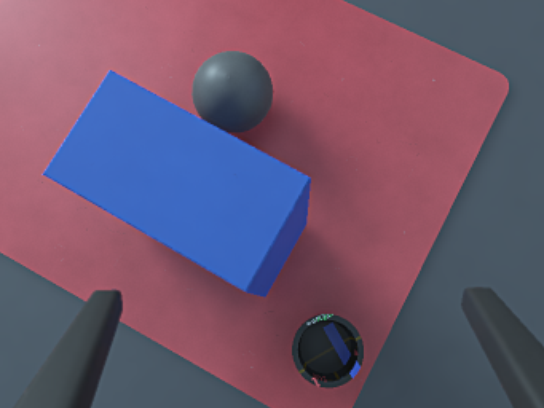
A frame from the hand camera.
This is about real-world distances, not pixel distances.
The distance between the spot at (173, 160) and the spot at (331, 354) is 195 millimeters.
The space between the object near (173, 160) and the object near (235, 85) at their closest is 24 millimeters.
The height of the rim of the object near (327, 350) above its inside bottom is 31 millimeters.
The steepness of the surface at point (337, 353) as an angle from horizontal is 0 deg.
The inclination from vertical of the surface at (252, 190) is 90 deg.
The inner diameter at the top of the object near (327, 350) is 38 millimeters.
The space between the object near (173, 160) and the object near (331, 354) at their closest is 30 millimeters.
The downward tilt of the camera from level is 80 deg.
